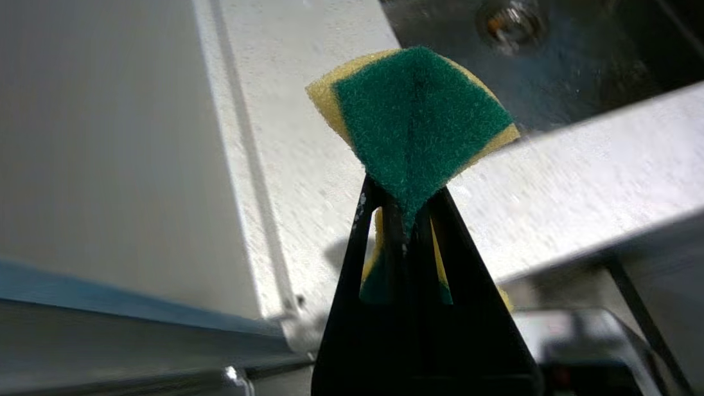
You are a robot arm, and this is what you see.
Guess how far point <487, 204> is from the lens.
roughly 31.1 cm
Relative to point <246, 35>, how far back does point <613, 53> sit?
roughly 21.4 cm
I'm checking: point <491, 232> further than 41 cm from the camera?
nope
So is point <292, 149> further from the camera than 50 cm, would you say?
nope
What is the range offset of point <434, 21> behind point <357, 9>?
roughly 28.5 cm
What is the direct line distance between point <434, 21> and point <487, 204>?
roughly 47.5 cm
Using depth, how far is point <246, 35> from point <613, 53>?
roughly 54.4 cm
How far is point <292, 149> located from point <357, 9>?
roughly 15.9 cm
